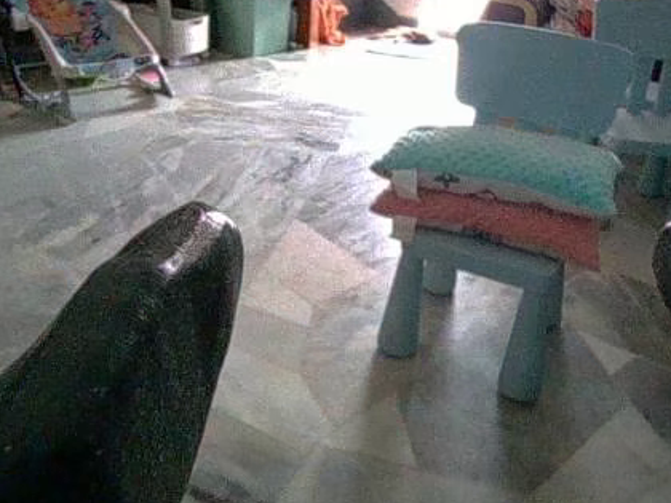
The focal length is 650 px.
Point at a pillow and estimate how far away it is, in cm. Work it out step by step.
Pixel: (497, 162)
Endpoints: (385, 154), (615, 179)
Apparent size = sqrt((615 - 385)**2 + (179 - 154)**2) = 231 px
True size ~ 41.8 cm
Distance from the camera = focal length * true size / apparent size = 650 * 41.8 / 231 = 117.6 cm
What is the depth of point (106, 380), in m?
0.06
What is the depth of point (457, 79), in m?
1.39
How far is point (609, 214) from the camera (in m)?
1.12
